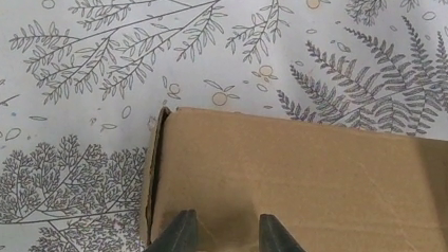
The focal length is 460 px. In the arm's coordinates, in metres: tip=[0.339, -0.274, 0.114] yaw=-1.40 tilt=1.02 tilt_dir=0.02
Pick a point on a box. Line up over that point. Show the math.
Box: at (381, 198)
Going straight down, the gripper lands at: (225, 223)
Offset right in the picture: about 0.062 m
Offset up in the picture: about 0.010 m
Picture right, in the arm's axes = (cos(yaw), sin(yaw)) = (cos(-1.40), sin(-1.40)) = (0.170, -0.985)
Picture up, in the arm's axes = (-sin(yaw), cos(yaw)) = (0.985, 0.170)
Move = offset right * picture right + offset up * picture up = 0.062 * (0.170, -0.985) + 0.010 * (0.985, 0.170) = (0.020, -0.059) m
Goal = tip + move = (0.339, -0.274) + (0.020, -0.059) = (0.359, -0.333) m
Length of the move = sqrt(0.020^2 + (-0.059)^2) = 0.062 m
Already lined up (within 0.02 m)? 0.062 >= 0.02, so no
